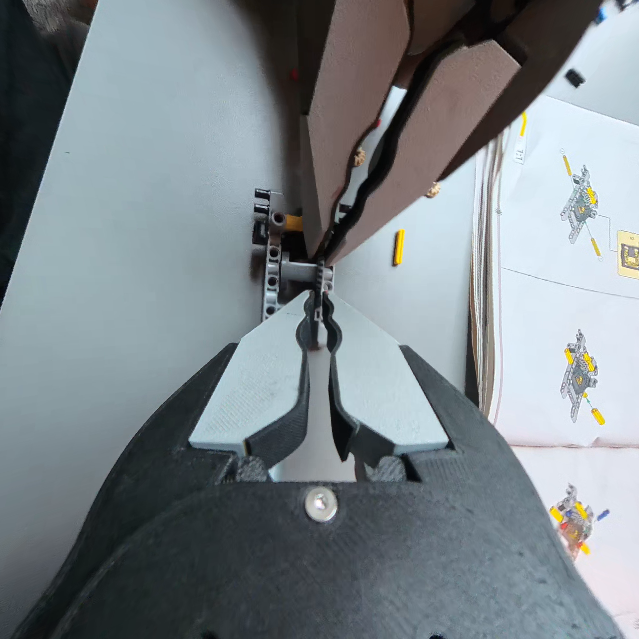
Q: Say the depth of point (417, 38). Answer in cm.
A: Close to 9.5 centimeters.
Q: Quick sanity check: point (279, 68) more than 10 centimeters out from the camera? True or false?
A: True.
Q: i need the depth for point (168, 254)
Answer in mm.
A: Roughly 150 millimeters.
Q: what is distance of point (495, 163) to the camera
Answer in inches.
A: I'd estimate 7.6 inches.
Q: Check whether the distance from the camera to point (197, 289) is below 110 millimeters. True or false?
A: False.
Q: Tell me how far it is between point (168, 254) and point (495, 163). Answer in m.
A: ~0.228 meters
